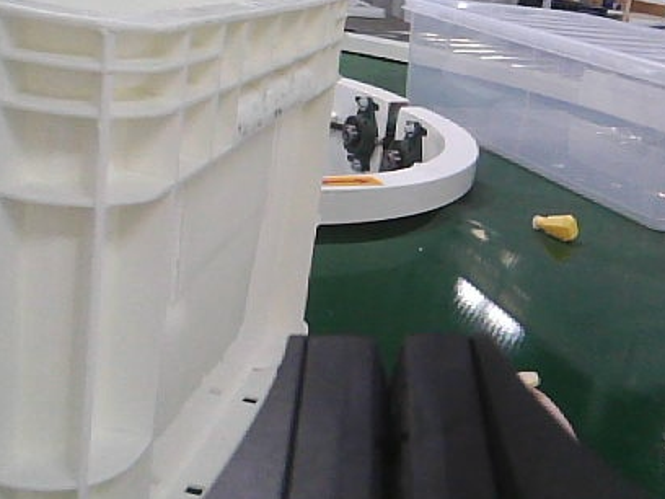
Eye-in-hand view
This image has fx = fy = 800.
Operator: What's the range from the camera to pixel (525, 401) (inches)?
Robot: 3.9 inches
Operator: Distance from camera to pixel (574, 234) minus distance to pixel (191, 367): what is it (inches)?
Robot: 15.6 inches
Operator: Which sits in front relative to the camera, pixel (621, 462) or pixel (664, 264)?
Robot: Pixel (621, 462)
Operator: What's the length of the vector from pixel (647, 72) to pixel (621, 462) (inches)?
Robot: 19.0 inches
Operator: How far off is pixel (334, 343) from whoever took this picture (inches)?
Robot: 4.5 inches
